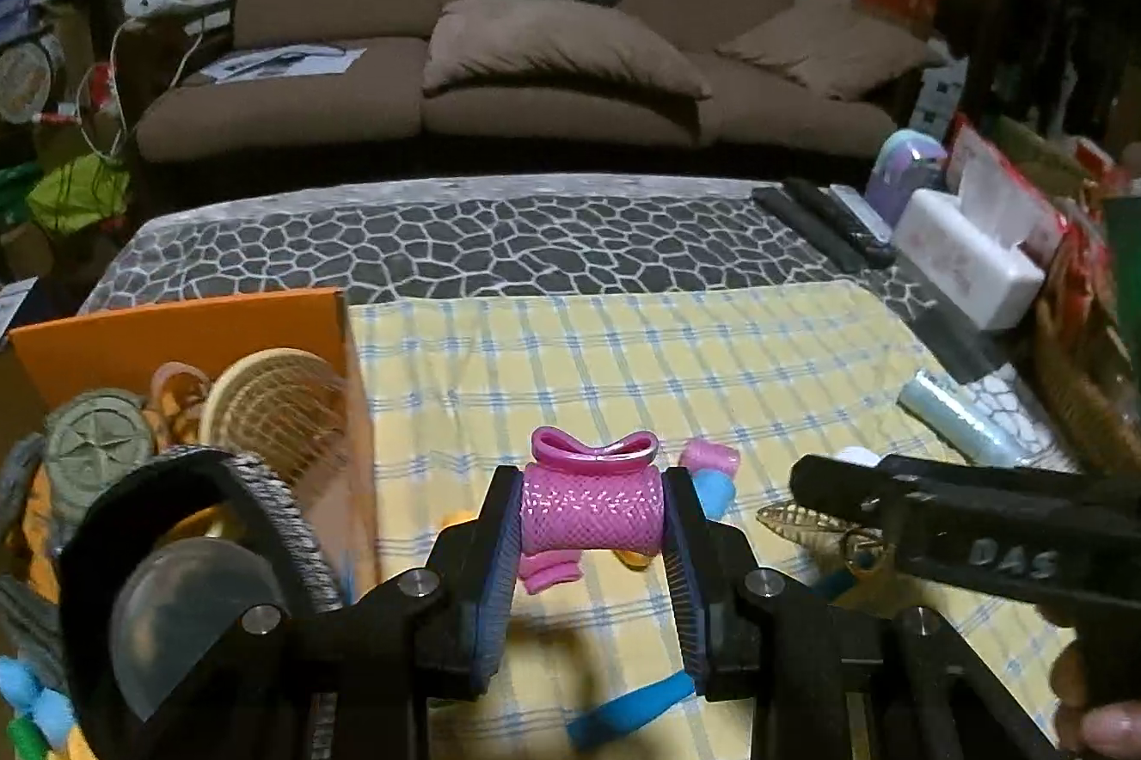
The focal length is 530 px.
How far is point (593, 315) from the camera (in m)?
0.382
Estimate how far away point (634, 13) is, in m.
1.311
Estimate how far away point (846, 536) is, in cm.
25.6
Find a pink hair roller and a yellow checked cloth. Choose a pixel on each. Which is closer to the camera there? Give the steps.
Pink hair roller: pixel (702, 454), depth: about 28.2 cm
Yellow checked cloth: pixel (788, 372), depth: about 36.9 cm
Compare the depths: 28.2 < 36.9
Closer to the camera: pink hair roller
